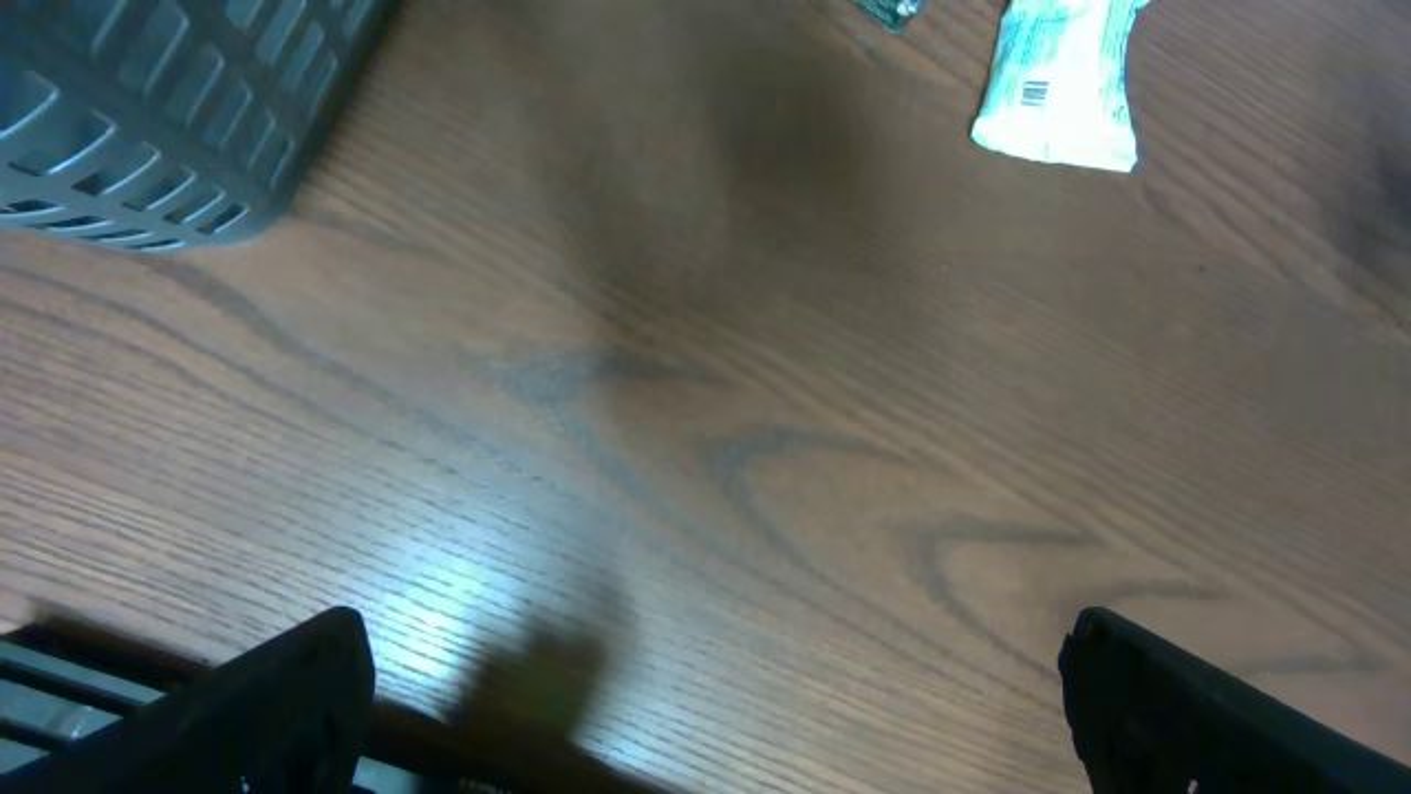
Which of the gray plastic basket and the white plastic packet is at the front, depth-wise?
the gray plastic basket
